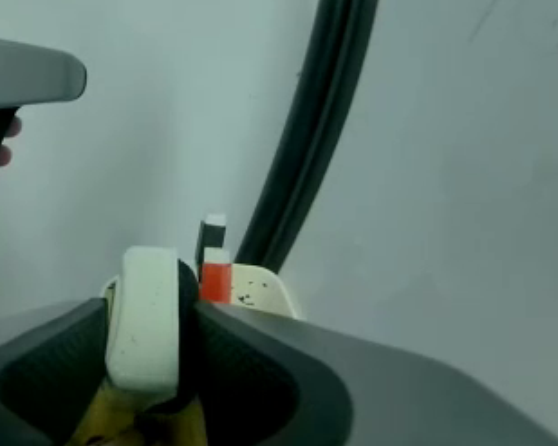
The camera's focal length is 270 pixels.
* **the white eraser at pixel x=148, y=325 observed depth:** 9.4 centimeters
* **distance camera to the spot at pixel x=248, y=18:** 40.4 centimeters
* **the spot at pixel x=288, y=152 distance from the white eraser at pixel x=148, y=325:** 12.0 centimeters
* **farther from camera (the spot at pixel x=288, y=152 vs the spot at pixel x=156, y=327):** the spot at pixel x=288, y=152
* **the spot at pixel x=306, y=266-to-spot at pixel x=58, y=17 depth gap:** 10.5 centimeters
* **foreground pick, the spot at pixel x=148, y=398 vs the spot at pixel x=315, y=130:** the spot at pixel x=148, y=398
